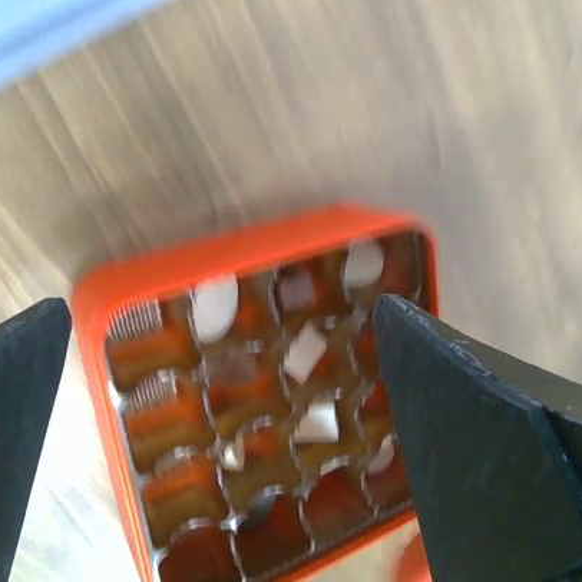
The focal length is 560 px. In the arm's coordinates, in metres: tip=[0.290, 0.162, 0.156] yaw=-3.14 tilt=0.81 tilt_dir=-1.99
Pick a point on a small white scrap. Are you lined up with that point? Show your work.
Small white scrap: at (304, 351)
Where the gripper would land if lowered vertically: (108, 236)
Error right in the image ~ 0.092 m
Error up in the image ~ -0.061 m
Image right, in the arm's axes = (cos(yaw), sin(yaw)) = (cos(-3.14), sin(-3.14)) = (-1.000, -0.002)
Image up, in the arm's axes = (-sin(yaw), cos(yaw)) = (0.002, -1.000)
Move = error right * image right + error up * image up = 0.092 * (-1.000, -0.002) + (-0.061) * (0.002, -1.000) = (-0.092, 0.061) m
Target = tip + move = (0.290, 0.162) + (-0.092, 0.061) = (0.198, 0.223) m
Length of the move = sqrt((-0.092)**2 + 0.061**2) = 0.110 m
Lined up (within 0.02 m)? 0.110 >= 0.02, so no
